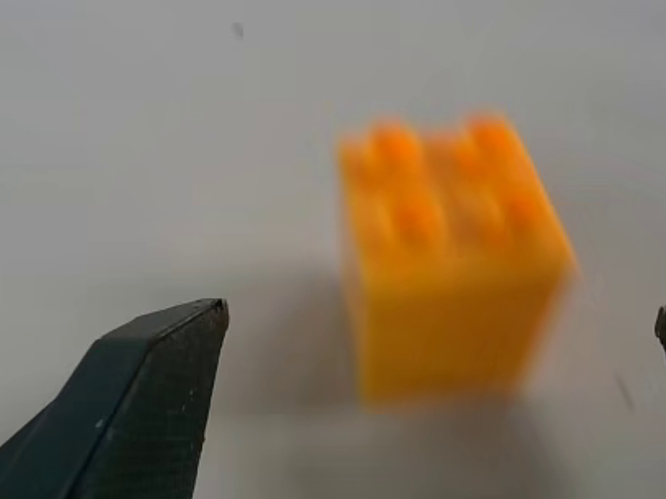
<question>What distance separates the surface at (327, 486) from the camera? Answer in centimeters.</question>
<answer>10.7 cm.</answer>
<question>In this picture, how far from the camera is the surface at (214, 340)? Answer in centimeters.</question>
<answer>10.1 cm.</answer>
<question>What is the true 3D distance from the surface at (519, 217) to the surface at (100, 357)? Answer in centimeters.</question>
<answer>6.6 cm.</answer>
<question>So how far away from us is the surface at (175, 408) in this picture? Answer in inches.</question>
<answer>3.2 in.</answer>
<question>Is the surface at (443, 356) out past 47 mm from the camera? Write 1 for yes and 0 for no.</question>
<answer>1</answer>
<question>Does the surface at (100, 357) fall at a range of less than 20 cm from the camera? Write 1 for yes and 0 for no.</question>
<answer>1</answer>
